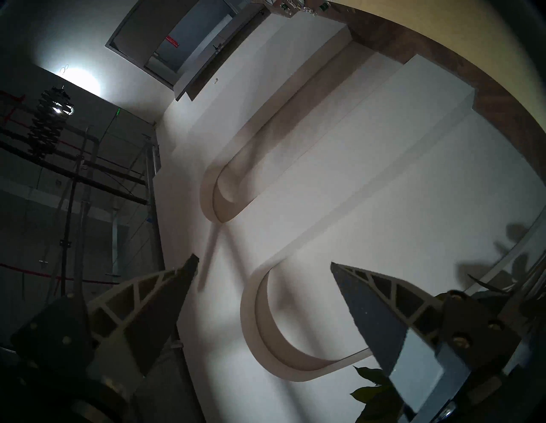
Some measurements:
closest to lens, the point at 224,42 or the point at 92,129	The point at 224,42
depth reading for the point at 469,233	97 cm
estimated depth of the point at 373,202	134 cm
